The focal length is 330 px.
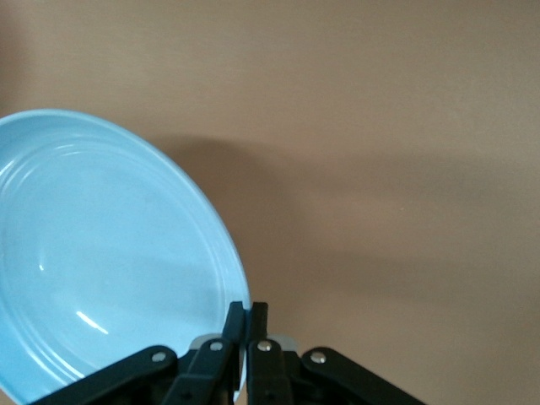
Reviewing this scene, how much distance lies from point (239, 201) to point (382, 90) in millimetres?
136

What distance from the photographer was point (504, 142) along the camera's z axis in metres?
0.238

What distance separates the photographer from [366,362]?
293mm

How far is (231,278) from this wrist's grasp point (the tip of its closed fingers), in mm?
24

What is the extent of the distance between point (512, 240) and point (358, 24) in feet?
0.667

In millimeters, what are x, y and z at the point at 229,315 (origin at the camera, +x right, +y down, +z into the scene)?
(-19, 49, 144)

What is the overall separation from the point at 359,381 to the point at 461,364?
9.97 inches

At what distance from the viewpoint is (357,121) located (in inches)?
9.57

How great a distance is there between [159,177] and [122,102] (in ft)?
0.416

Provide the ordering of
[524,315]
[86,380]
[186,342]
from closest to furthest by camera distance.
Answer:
[86,380] < [186,342] < [524,315]

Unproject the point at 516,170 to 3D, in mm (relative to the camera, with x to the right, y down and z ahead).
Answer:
(183, -25, 242)

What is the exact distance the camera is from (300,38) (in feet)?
0.762

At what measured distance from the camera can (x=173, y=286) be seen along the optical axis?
18.1 centimetres

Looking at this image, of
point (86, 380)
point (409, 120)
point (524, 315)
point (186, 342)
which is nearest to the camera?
point (86, 380)

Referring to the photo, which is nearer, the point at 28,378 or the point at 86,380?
the point at 86,380

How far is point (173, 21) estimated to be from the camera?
0.236 metres

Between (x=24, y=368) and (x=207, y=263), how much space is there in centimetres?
13.6

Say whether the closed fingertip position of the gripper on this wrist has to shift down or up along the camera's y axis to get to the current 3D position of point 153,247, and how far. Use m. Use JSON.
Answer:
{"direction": "up", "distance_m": 0.036}

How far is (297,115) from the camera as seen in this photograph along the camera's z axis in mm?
245

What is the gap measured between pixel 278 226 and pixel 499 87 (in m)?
0.190

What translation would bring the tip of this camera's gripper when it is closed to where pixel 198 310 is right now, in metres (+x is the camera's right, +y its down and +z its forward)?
(-0.030, -0.001, 0.016)

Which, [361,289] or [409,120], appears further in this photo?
[361,289]

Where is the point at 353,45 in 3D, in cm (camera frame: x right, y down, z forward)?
(5.8, -11.2, 23.1)

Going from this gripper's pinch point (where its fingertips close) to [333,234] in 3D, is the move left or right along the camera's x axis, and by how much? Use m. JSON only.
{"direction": "right", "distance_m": 0.061}

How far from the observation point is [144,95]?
9.89 inches

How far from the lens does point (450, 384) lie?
0.959ft
